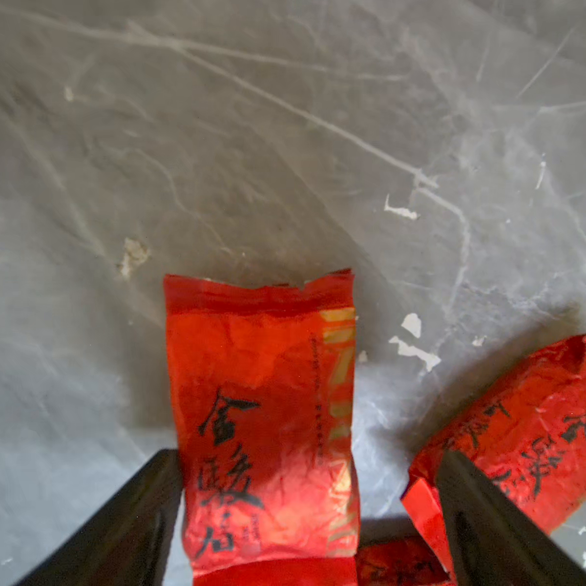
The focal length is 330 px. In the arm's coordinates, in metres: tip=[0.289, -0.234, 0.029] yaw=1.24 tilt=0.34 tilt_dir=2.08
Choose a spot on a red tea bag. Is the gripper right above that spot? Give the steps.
Red tea bag: at (261, 346)
Going straight down, the gripper lands at: (304, 469)
Error right in the picture ≈ -0.011 m
Error up in the picture ≈ 0.035 m
Picture right, in the arm's axes = (cos(yaw), sin(yaw)) = (cos(1.24), sin(1.24)) = (0.325, 0.946)
Picture up, in the arm's axes = (-sin(yaw), cos(yaw)) = (-0.946, 0.325)
Move = error right · picture right + error up · picture up = -0.011 · (0.325, 0.946) + 0.035 · (-0.946, 0.325) = (-0.037, 0.001) m
Goal = tip + move = (0.289, -0.234) + (-0.037, 0.001) = (0.252, -0.233) m
Distance to move = √((-0.037)² + 0.001²) = 0.037 m
Lined up (within 0.02 m)? 0.037 ≥ 0.02, so no
